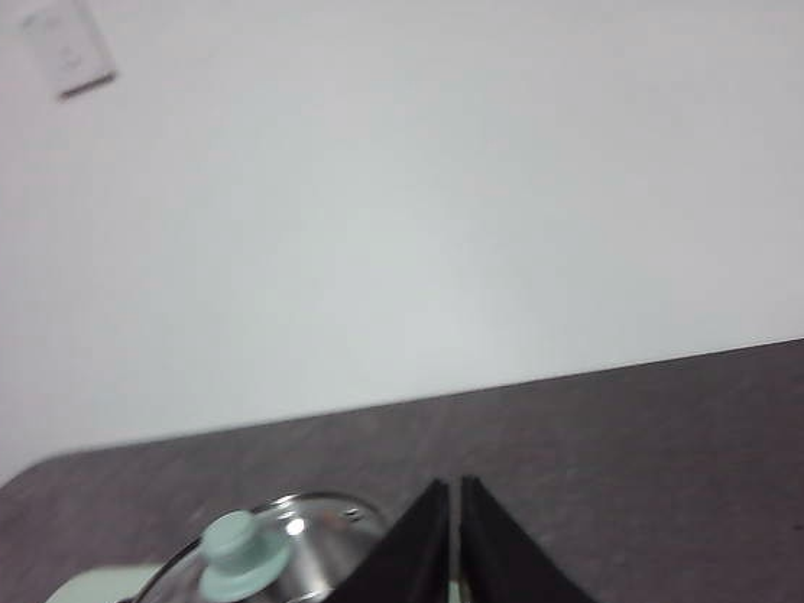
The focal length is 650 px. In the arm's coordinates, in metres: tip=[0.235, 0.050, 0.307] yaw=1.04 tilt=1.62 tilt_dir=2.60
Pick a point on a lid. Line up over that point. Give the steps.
Lid: pixel (253, 580)
Spot straight below the gripper: below the image
Gap right in the image ≈ -0.143 m
Gap up in the image ≈ 0.170 m
Image right, in the arm's axes = (cos(yaw), sin(yaw)) = (cos(1.04), sin(1.04)) = (0.506, 0.862)
Image up, in the arm's axes = (-sin(yaw), cos(yaw)) = (-0.862, 0.506)
Move = gap right × image right + gap up × image up = -0.143 × (0.506, 0.862) + 0.170 × (-0.862, 0.506) = (-0.219, -0.037) m
New position = tip + move = (0.235, 0.050) + (-0.219, -0.037) = (0.016, 0.013) m
Length of the move = √((-0.219)² + (-0.037)²) = 0.222 m
Already lined up (within 0.02 m)? 0.222 ≥ 0.02, so no
